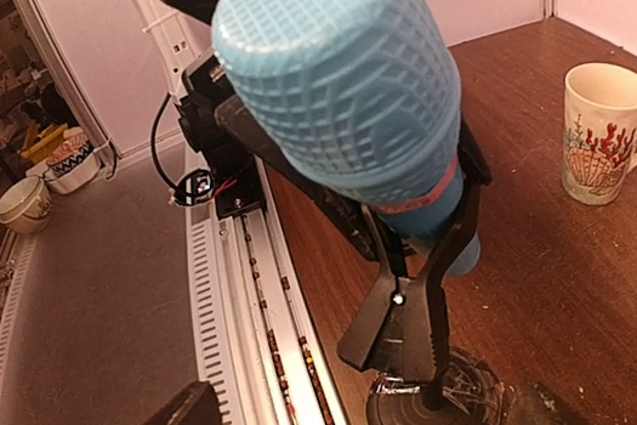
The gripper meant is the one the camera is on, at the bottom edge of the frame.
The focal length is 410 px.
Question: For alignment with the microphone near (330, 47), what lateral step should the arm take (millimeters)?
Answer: 6 millimetres to the left

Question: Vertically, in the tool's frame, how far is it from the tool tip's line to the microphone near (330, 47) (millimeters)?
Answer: 81 millimetres up

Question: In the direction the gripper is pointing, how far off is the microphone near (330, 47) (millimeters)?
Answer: 8 millimetres

